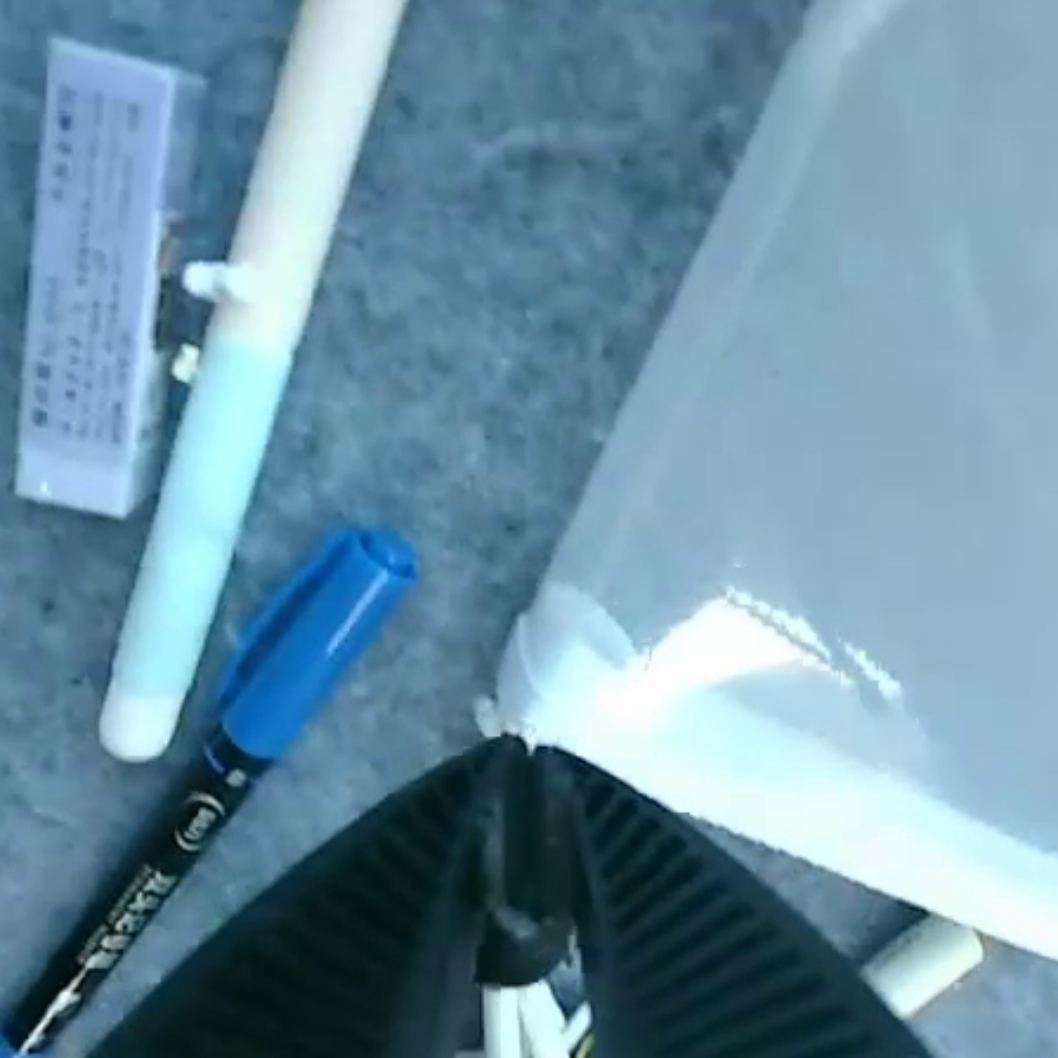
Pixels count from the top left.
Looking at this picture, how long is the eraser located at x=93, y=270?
6.0cm
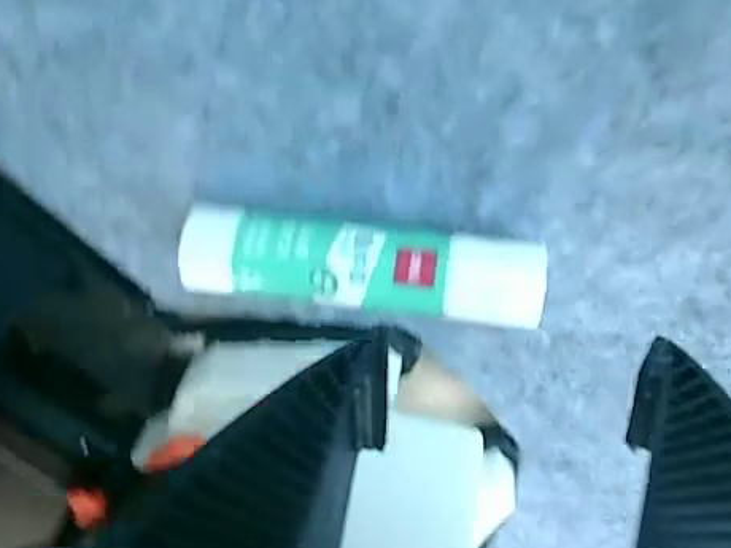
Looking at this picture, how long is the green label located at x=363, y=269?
4.9cm
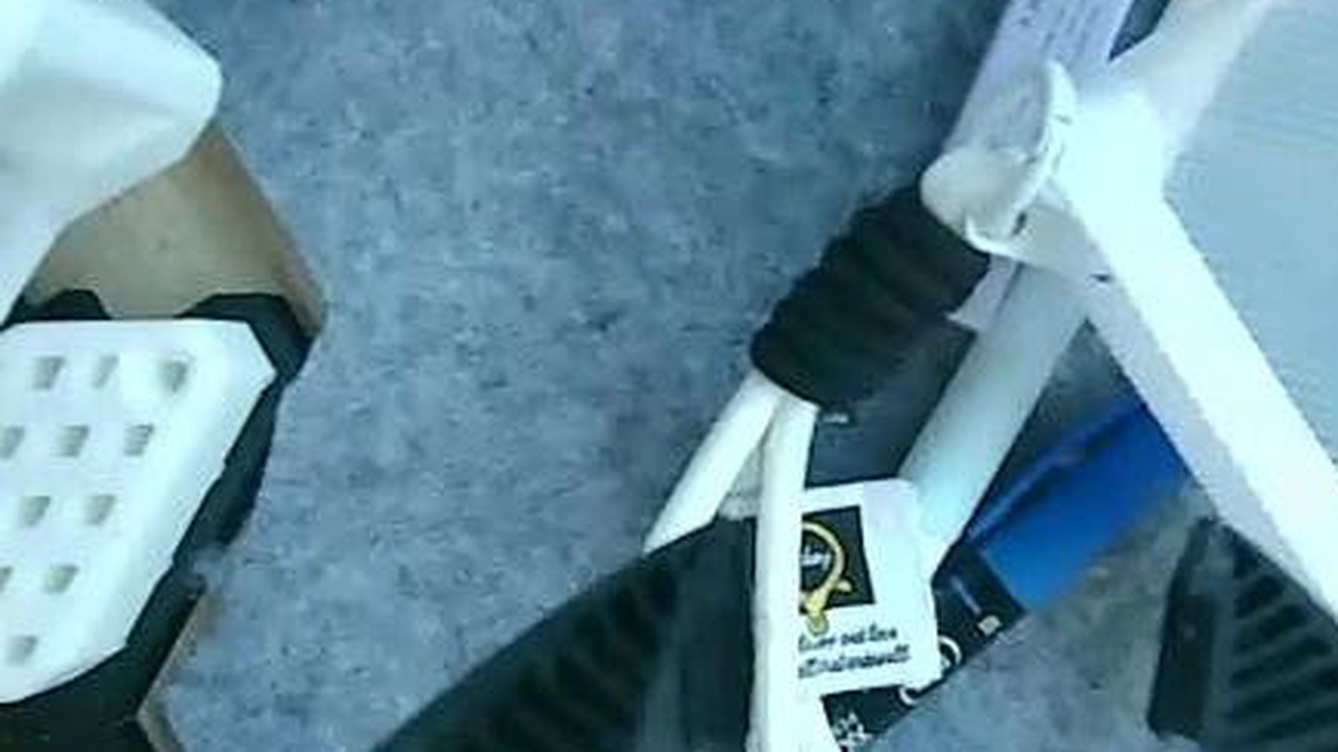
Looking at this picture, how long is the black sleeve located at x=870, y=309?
3.0cm
